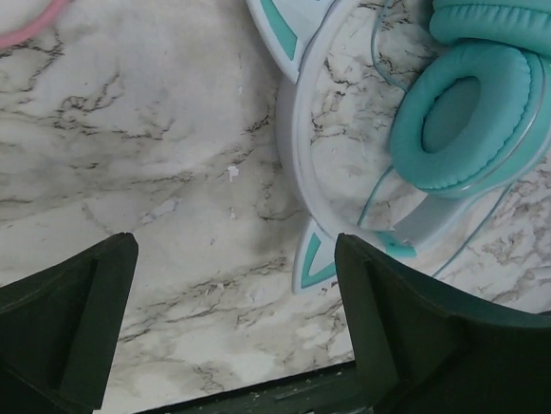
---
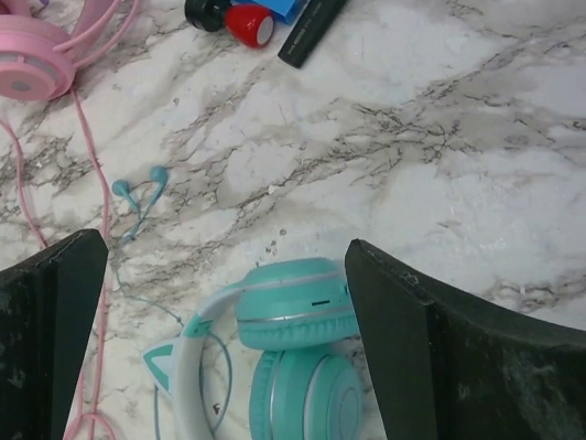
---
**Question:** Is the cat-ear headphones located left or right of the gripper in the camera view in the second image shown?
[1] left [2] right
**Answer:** [1] left

